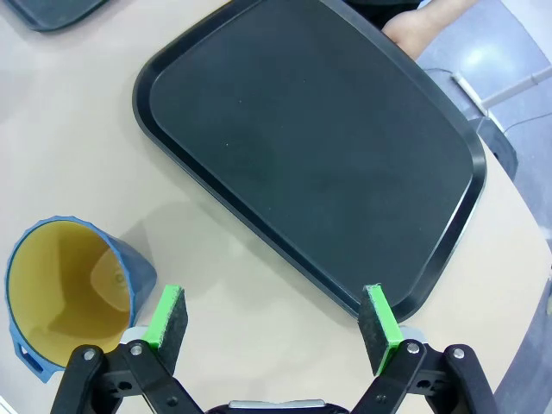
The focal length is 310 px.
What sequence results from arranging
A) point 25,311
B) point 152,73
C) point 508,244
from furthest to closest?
1. point 508,244
2. point 152,73
3. point 25,311

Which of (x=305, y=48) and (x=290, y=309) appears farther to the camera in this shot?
(x=305, y=48)

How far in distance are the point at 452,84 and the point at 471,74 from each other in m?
0.227

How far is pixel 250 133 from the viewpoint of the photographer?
0.269m

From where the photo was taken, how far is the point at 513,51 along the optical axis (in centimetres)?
157.8

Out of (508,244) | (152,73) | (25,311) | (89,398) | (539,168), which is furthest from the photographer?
(539,168)

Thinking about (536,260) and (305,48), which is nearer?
(305,48)

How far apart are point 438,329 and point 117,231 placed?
0.336 m

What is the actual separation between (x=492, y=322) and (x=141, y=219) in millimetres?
420

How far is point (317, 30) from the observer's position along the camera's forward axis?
0.298 meters

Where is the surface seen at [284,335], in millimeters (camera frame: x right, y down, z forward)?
(7, 107, 260)

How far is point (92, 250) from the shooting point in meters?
0.214

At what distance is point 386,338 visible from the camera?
9.9 cm

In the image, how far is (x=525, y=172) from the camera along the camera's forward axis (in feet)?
4.637

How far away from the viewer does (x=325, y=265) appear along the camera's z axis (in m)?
0.271

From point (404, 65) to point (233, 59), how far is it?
0.644 ft

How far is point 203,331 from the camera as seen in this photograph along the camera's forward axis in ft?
0.806

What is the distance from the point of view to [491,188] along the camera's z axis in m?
0.336

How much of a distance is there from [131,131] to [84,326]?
16.7cm

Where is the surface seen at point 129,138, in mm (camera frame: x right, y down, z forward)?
(-129, -66, 249)

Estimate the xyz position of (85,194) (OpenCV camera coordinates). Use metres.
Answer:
(-0.165, -0.016, 0.236)

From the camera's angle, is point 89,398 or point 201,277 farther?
point 201,277

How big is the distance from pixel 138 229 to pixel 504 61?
232.7 cm
